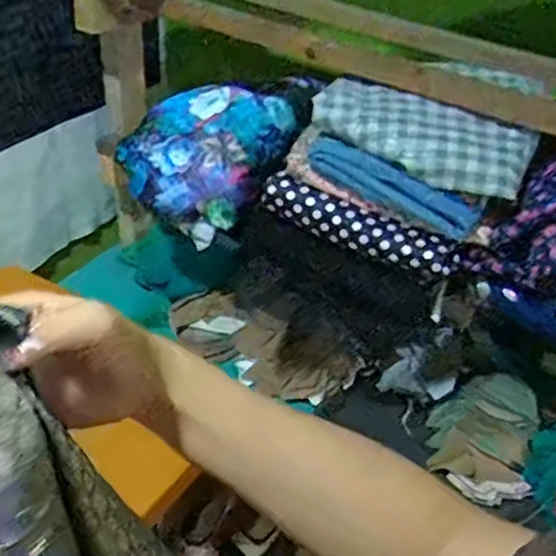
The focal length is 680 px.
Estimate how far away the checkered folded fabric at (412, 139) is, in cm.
72.3
